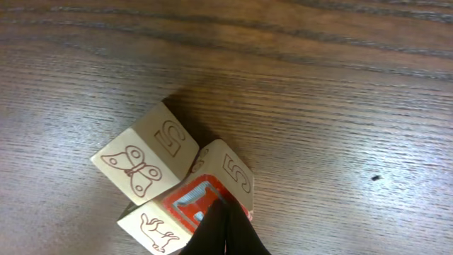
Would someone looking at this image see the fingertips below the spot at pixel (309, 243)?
No.
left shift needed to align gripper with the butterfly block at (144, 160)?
Yes.
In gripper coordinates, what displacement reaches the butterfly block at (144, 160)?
3.2 centimetres to the left / 2.1 centimetres up / 0.6 centimetres forward.
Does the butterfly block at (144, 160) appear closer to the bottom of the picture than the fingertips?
No.
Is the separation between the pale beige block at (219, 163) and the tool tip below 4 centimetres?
Yes.
